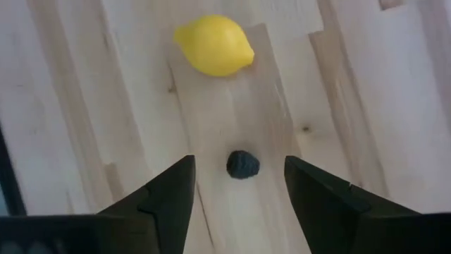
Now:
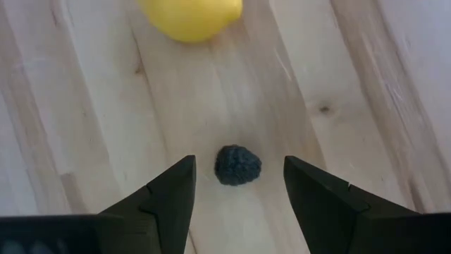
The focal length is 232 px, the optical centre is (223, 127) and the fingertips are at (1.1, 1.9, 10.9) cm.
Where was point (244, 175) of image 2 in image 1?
[248, 172]
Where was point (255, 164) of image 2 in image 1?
[255, 164]
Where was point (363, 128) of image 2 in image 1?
[331, 144]
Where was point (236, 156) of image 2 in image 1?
[243, 158]
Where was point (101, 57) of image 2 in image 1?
[142, 77]
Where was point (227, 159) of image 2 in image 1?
[236, 160]
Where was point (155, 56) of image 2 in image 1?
[185, 81]
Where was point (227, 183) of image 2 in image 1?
[235, 177]
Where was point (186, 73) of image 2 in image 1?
[208, 96]
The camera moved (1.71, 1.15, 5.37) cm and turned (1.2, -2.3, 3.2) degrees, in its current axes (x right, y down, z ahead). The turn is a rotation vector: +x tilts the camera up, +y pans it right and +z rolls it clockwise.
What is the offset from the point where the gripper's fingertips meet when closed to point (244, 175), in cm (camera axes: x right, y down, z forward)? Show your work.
Same point in image 1: (248, 172)
Lens distortion: small
With the camera's turn undone = (248, 172) rotated by (-1.2, 2.3, -3.2) degrees = (260, 176)
Parallax in x = 260 − 244 = 16 px
Pixels from centre = 260 − 223 = 37 px
Depth = (focal length × move right − pixels from centre × move ahead) / parallax = (232 × 1.71 − 37 × 5.37) / 16 = (396.72 − 198.69) / 16 = 198.03 / 16 = 12.4 cm
Right of the camera = (x − centre x) × depth / focal length = (244 − 223) × 12.4 / 232 = 1.1 cm
Down from the camera = (y − centre y) × depth / focal length = (175 − 127) × 12.4 / 232 = 2.6 cm
From the fingertips = (right, down, depth) − fingertips = (1.1, 2.6, 12.4) − (1.1, 1.9, 10.9) = (0.0, 0.7, 1.5) cm
If I closed now, would that point be between the fingertips? maybe
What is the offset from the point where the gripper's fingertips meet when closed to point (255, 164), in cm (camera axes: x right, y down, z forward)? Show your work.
Same point in image 1: (255, 164)
Lens distortion: small
With the camera's turn undone = (255, 164) rotated by (-1.2, 2.3, -3.2) degrees = (267, 167)
Parallax in x = 267 − 255 = 12 px
Pixels from centre = 267 − 223 = 44 px
Depth = (focal length × move right − pixels from centre × move ahead) / parallax = (232 × 1.71 − 44 × 5.37) / 12 = (396.72 − 236.28) / 12 = 160.44 / 12 = 13.4 cm
Right of the camera = (x − centre x) × depth / focal length = (255 − 223) × 13.4 / 232 = 1.8 cm
Down from the camera = (y − centre y) × depth / focal length = (164 − 127) × 13.4 / 232 = 2.1 cm
From the fingertips = (right, down, depth) − fingertips = (1.8, 2.1, 13.4) − (1.1, 1.9, 10.9) = (0.7, 0.2, 2.5) cm
If I closed now, would that point be between the fingertips? no
